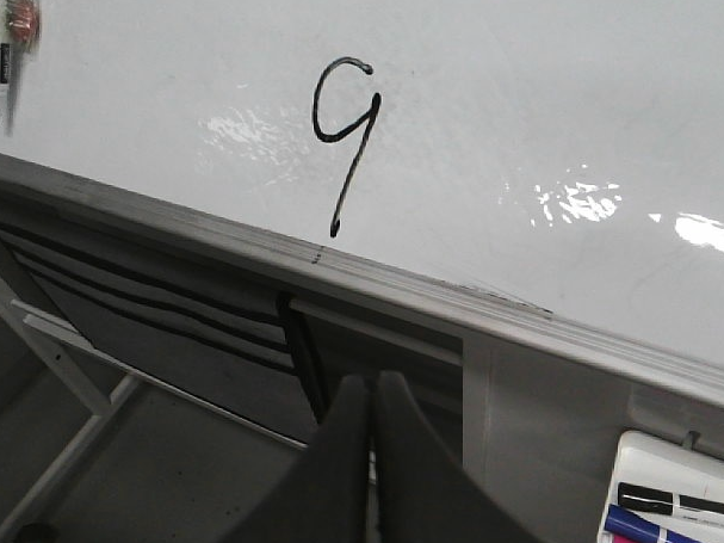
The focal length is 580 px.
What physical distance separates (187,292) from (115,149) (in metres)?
0.166

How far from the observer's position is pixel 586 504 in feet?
1.634

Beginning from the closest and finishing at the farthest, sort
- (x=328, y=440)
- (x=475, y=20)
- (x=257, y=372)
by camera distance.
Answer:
1. (x=328, y=440)
2. (x=475, y=20)
3. (x=257, y=372)

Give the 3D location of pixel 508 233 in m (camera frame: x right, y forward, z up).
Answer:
(0.074, 0.292, 0.019)

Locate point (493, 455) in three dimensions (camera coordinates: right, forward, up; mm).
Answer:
(111, 499, -156)

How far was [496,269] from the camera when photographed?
0.297 metres

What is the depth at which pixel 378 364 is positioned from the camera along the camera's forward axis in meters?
0.491

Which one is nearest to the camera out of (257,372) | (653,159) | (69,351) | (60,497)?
(653,159)

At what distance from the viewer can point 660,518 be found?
0.366m

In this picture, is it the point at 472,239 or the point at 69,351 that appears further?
the point at 69,351

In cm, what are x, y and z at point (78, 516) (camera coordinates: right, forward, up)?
(-53.7, 113.6, -46.3)

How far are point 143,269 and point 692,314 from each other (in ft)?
1.450

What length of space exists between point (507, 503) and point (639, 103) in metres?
0.426

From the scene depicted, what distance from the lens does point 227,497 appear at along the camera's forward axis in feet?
3.662

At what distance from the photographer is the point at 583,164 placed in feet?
0.889

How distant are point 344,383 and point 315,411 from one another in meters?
0.510

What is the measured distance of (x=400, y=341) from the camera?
44.1 centimetres

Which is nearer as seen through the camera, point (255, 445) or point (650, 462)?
point (650, 462)

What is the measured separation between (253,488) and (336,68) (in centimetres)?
97.4

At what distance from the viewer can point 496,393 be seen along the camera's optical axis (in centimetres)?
42.3

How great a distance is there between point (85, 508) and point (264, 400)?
28.51 inches

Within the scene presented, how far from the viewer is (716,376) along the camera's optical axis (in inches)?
10.28

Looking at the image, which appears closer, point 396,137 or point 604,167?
point 604,167
